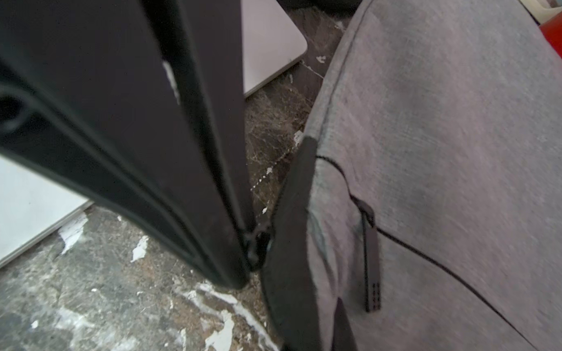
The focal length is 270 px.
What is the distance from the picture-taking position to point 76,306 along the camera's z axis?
172 millimetres

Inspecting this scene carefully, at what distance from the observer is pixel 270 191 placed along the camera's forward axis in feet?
0.654

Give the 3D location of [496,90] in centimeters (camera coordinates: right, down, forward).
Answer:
(15.2, -5.6, 17.3)

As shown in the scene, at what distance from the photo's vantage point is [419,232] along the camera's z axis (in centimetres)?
13.2

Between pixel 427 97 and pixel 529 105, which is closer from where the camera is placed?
pixel 427 97

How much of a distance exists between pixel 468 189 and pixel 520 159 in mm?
72

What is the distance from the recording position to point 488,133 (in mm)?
161

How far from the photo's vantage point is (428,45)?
0.148m

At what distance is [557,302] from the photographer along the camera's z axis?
0.164 metres

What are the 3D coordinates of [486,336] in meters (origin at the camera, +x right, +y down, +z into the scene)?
(0.111, 0.080, 0.139)

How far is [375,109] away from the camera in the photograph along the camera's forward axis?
131 millimetres

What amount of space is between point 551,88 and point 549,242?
12.3 centimetres

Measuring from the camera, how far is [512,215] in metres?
0.159

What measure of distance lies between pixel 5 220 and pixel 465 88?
10.49 inches

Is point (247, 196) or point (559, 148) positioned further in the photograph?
point (559, 148)

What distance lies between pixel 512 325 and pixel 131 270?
0.225 m

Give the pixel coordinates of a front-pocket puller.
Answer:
[372,272]
